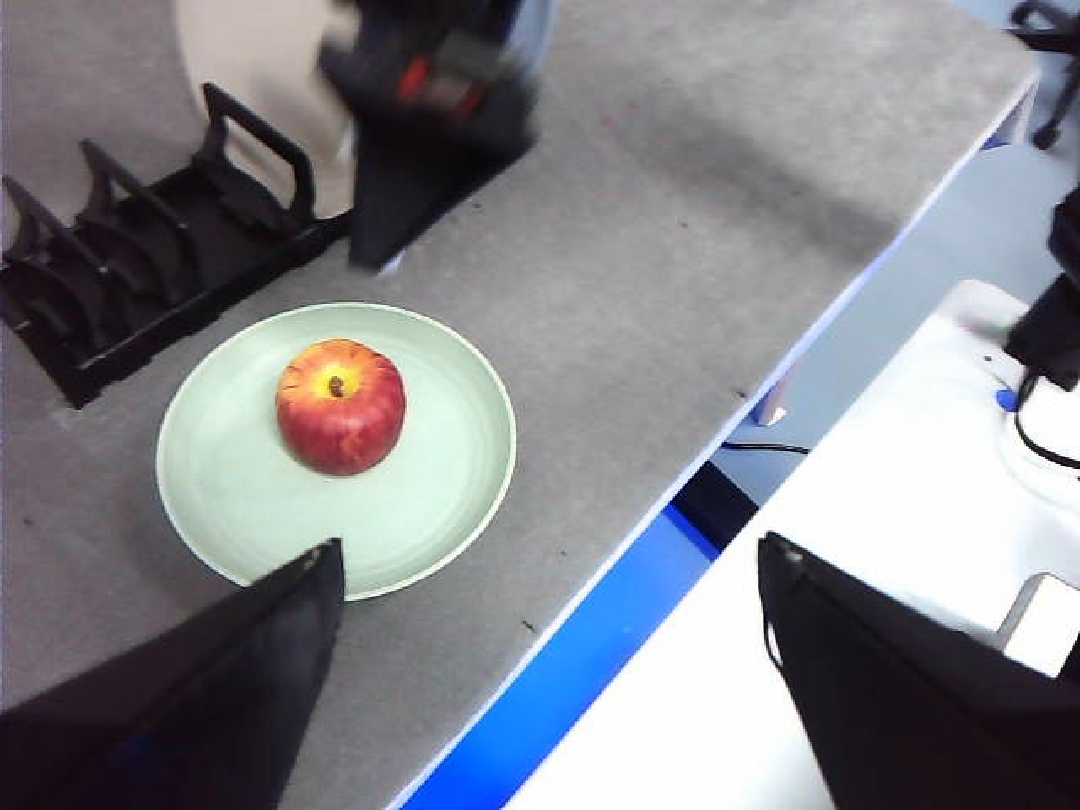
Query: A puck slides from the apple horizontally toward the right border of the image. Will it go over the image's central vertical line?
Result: yes
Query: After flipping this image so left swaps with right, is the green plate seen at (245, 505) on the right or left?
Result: right
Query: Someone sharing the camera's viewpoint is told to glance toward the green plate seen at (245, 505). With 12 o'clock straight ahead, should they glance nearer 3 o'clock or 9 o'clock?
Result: 9 o'clock
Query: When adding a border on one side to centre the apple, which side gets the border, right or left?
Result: left
